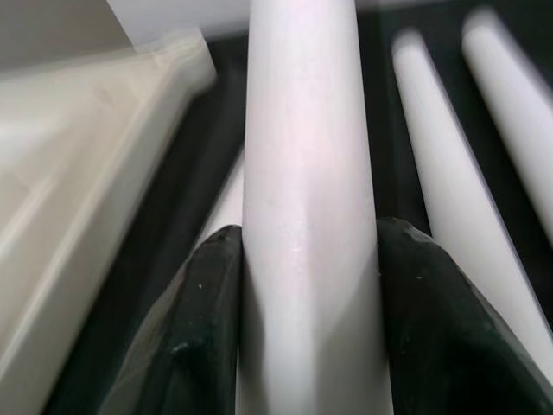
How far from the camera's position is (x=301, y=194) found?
80 millimetres

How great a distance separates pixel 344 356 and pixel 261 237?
30mm

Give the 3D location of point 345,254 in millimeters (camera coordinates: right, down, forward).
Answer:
(15, 11, 75)

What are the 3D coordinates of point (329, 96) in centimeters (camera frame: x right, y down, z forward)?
(1.4, -2.8, 9.1)

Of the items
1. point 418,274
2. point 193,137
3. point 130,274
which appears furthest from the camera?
point 193,137

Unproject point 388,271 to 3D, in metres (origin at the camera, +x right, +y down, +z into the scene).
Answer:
(0.025, 0.015, 0.076)

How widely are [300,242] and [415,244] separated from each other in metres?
0.024

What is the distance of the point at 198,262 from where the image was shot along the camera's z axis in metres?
0.069

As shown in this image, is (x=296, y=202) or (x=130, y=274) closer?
(x=296, y=202)

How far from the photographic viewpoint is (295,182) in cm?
8.2

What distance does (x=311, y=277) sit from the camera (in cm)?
7.2

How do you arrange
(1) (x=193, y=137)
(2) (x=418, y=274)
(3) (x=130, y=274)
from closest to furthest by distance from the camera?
1. (2) (x=418, y=274)
2. (3) (x=130, y=274)
3. (1) (x=193, y=137)

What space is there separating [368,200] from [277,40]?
52mm

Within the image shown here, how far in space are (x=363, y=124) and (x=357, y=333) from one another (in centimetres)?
5.5

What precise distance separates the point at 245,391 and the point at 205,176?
200mm

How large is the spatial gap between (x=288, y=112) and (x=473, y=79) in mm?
213

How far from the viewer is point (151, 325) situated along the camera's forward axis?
0.060 meters

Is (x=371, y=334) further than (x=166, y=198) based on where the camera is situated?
No

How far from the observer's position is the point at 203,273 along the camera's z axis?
66mm

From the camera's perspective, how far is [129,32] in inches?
15.85

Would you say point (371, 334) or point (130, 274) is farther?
point (130, 274)

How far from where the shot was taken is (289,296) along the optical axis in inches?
2.82

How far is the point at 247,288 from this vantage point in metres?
0.078
